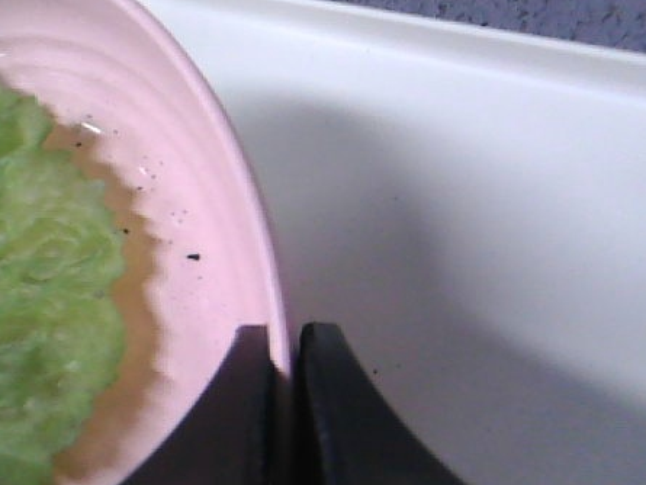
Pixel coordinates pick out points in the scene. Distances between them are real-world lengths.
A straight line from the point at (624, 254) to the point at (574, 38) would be 7.6 cm long.
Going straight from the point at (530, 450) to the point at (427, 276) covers 5.4 cm.
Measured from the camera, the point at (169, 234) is 15.1 cm away.
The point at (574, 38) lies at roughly 23.0 cm from the camera.
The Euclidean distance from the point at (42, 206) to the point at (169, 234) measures 3.0 cm.
